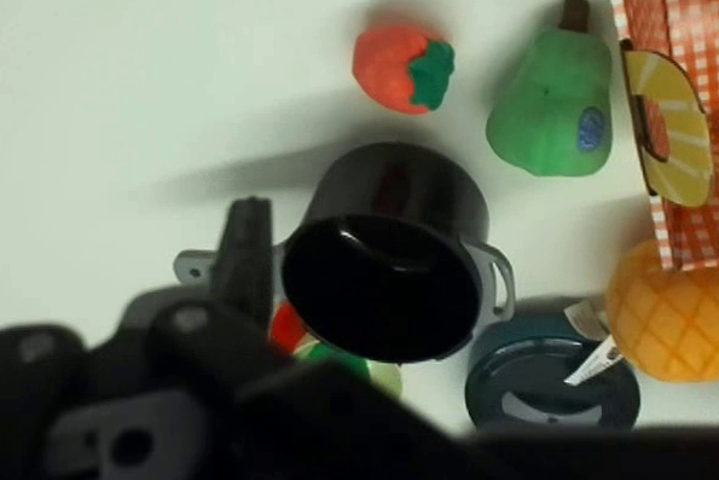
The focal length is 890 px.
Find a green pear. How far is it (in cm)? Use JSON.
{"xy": [555, 102], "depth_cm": 46.6}
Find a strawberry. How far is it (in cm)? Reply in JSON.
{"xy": [400, 68], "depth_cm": 47.9}
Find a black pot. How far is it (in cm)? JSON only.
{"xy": [386, 259], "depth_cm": 58.6}
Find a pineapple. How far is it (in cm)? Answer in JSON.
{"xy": [688, 319], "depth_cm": 49.4}
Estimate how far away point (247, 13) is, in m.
0.53
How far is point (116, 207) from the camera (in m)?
0.62
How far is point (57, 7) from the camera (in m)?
0.55
